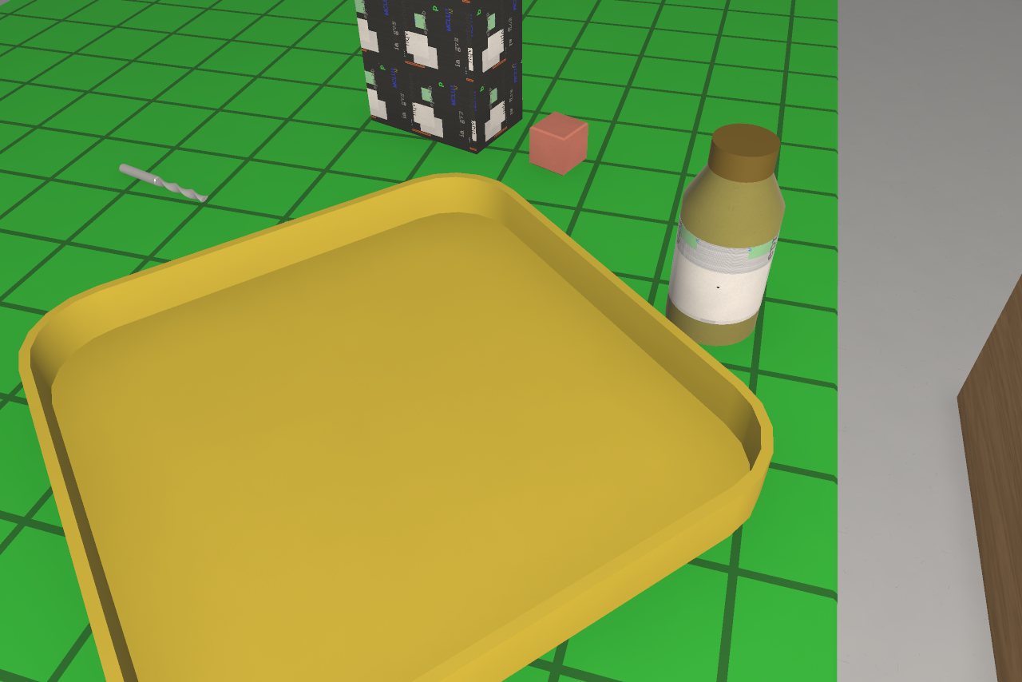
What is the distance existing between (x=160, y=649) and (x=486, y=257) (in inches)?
10.37

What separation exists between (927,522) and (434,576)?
0.96 metres

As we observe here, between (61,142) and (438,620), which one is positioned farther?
(61,142)

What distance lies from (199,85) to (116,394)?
0.34 metres

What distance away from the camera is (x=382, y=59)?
55.9 cm

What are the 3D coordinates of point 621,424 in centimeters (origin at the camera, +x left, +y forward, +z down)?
(-5.1, 37.9, 3.9)

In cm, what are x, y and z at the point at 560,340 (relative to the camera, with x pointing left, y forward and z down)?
(-2.6, 42.1, 0.0)

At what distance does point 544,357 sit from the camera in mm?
412

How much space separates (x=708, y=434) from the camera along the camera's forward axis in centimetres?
37.4

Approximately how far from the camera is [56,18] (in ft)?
2.46

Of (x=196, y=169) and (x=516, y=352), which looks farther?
(x=196, y=169)

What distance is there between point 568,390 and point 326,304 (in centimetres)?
14.5

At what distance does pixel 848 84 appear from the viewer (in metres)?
2.00

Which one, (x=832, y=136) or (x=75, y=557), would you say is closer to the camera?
(x=75, y=557)

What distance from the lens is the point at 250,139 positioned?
584mm

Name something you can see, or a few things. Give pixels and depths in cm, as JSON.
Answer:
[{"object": "tray", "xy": [379, 445], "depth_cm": 37.2}, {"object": "bottle", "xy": [726, 237], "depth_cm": 37.5}]

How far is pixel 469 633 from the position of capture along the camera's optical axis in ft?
1.00

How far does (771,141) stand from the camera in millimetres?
365
